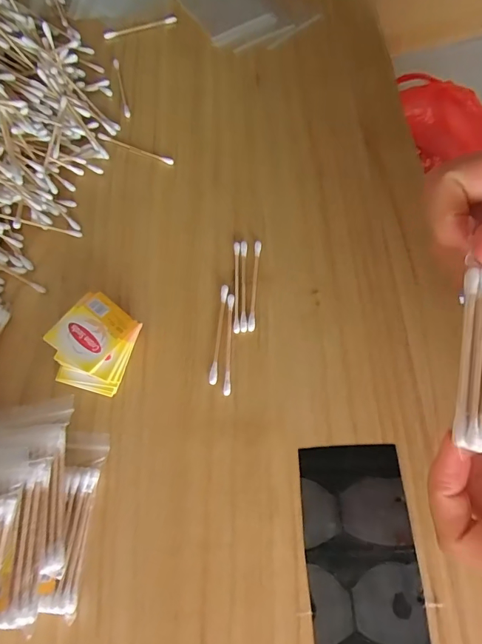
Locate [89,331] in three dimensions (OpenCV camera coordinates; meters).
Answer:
(-0.097, 0.006, 0.276)

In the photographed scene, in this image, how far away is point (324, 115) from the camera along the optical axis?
384 millimetres

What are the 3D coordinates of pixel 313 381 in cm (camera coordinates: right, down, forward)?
(4.7, 3.9, 28.3)

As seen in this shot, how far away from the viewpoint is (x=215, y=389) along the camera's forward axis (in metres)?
0.28

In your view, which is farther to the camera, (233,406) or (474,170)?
(233,406)

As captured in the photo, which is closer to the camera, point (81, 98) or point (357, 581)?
point (357, 581)

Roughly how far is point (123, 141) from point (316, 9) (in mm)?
300

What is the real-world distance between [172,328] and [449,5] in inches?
53.69

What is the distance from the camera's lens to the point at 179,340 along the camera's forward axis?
0.965ft

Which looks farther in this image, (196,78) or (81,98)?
(196,78)

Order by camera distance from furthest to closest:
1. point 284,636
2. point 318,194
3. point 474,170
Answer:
1. point 318,194
2. point 284,636
3. point 474,170

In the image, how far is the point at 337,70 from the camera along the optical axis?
402 millimetres

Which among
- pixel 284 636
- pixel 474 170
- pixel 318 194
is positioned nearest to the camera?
pixel 474 170

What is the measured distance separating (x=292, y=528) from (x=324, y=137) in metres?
0.31

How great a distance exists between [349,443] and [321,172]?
0.22 meters

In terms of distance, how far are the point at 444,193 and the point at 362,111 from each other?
0.799 ft

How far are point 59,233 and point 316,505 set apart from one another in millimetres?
262

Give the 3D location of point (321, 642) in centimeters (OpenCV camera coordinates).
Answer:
(4.2, 16.9, 22.8)

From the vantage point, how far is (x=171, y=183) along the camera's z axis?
351mm

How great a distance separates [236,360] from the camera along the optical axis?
287 mm

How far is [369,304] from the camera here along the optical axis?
306 millimetres

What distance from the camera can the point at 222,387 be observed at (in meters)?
0.28

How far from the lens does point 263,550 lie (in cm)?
24.5
